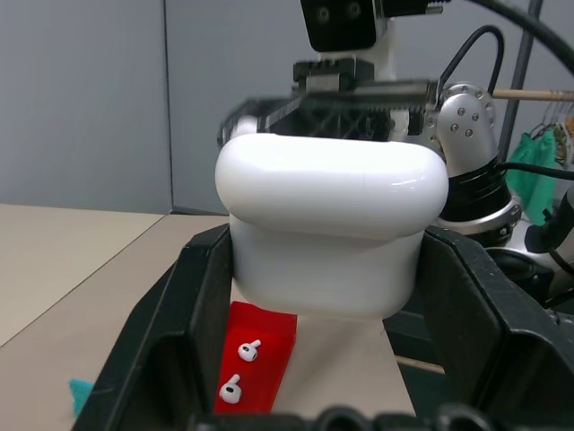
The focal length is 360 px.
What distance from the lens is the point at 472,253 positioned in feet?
0.25

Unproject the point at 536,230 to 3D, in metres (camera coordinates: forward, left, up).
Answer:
(0.306, -0.220, -0.012)

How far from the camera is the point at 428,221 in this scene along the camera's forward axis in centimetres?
7.7

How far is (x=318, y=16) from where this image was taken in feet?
0.57

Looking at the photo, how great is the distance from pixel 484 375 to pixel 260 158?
0.198ft

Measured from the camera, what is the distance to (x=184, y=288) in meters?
0.07

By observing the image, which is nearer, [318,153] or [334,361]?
[318,153]

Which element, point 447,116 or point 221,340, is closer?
point 221,340

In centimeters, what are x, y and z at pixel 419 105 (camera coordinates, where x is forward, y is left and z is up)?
(15.0, -5.6, 4.8)

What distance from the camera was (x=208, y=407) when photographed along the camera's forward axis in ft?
0.23

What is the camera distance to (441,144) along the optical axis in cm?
27.7

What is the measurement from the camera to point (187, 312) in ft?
0.21

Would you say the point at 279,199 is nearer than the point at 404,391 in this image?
Yes

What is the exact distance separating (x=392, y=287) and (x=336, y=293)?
0.046ft

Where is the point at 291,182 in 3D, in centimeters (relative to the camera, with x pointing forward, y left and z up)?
(7.5, -0.1, 0.7)

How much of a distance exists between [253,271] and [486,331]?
2.15 inches

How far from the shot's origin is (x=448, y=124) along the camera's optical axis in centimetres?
26.5

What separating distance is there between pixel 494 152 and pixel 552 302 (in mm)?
143

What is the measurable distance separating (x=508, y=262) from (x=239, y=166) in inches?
11.93

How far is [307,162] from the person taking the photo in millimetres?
76

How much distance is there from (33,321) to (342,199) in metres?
0.44
